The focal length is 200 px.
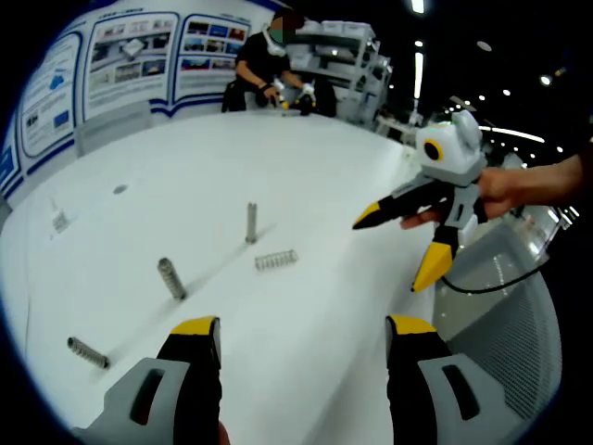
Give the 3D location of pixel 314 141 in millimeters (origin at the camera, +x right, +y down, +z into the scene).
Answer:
(58, -337, 721)

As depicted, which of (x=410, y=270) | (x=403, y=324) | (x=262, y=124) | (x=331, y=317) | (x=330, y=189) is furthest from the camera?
(x=262, y=124)

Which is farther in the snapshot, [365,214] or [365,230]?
[365,230]

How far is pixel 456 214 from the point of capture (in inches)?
5.56

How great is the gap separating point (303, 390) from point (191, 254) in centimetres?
20.1

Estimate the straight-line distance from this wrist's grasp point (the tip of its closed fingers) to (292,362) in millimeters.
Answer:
77

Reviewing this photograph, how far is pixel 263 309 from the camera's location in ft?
0.623

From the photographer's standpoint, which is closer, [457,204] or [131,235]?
[457,204]

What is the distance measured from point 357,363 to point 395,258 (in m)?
0.184

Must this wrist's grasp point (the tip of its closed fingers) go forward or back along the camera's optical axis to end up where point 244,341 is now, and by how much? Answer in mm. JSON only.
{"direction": "forward", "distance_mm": 43}

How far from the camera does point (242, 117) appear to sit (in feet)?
3.075

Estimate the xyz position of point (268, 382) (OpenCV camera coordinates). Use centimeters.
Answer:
(-2.8, 13.7, 13.2)

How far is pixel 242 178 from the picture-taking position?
389 mm

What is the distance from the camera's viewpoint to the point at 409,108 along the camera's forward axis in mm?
4330

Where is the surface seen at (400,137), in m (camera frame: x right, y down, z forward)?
(2.829, -2.505, 4.582)

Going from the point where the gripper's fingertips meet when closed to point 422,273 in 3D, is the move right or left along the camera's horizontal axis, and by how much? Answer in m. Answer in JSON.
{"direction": "right", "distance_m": 0.094}

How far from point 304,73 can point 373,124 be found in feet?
5.163

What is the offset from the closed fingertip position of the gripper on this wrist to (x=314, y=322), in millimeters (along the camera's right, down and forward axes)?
(12, 41, 73)

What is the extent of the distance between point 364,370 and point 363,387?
0.062 feet

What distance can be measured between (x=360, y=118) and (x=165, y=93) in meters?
2.732

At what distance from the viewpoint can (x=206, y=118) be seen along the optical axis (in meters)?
0.860

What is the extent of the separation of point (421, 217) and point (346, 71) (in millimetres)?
4120

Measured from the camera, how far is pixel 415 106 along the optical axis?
4.229 metres

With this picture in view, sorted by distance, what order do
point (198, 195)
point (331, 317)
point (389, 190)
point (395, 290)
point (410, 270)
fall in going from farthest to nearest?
point (389, 190) > point (198, 195) > point (410, 270) > point (395, 290) > point (331, 317)

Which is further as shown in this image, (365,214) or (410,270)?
(410,270)

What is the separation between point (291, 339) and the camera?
16.9 centimetres

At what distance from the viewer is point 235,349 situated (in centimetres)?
15.0
